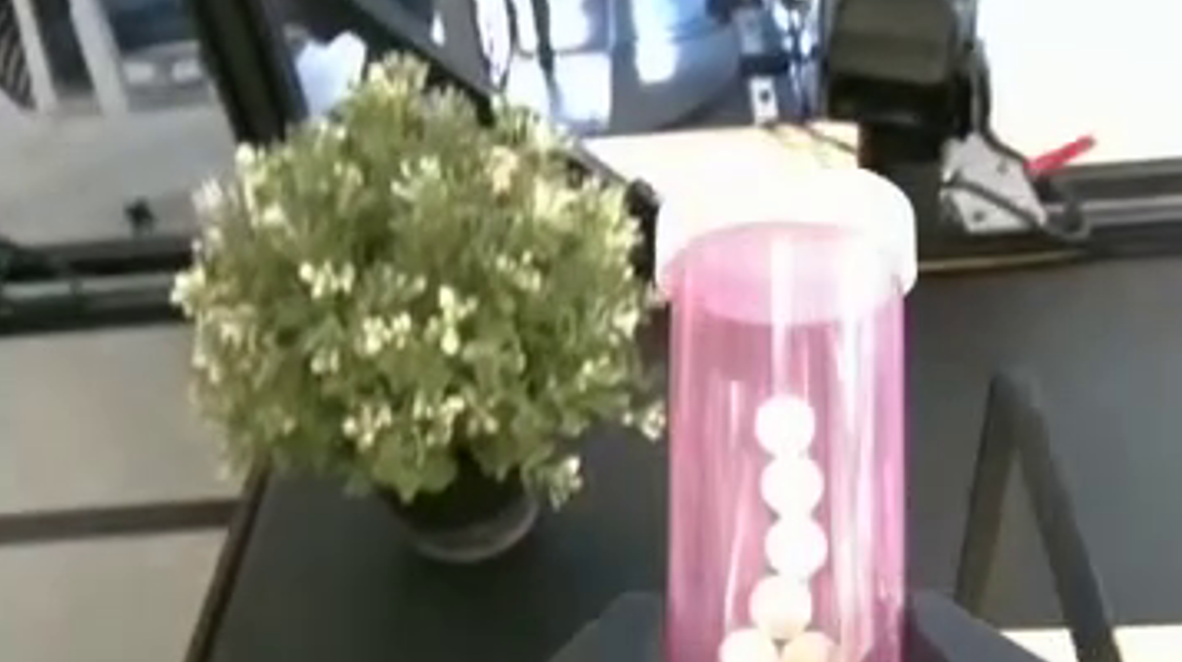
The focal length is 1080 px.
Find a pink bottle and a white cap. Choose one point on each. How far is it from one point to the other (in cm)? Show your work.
Pink bottle: at (789, 256), depth ~ 9.8 cm
White cap: at (842, 196), depth ~ 9.9 cm
Offset across the image ~ 0.8 cm
Depth offset = 9.9 - 9.8 = 0.1 cm
Straight-line distance = sqrt(offset across the image**2 + depth offset**2) = sqrt(0.8**2 + 0.1**2) = 0.8 cm
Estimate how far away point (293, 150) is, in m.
0.387
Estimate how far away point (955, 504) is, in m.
0.527
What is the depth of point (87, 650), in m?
1.547
